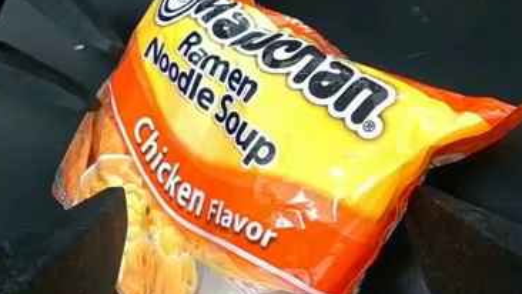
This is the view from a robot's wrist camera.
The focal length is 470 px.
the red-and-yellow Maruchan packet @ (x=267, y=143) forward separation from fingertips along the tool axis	0.018 meters
